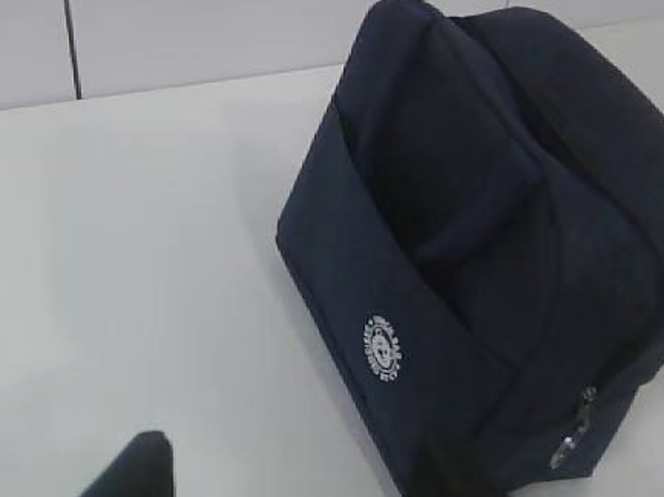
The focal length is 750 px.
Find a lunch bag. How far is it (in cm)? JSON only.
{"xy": [508, 235], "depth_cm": 32.1}
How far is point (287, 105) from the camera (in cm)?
65.2
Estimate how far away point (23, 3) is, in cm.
54.5
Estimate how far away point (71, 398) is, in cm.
43.4
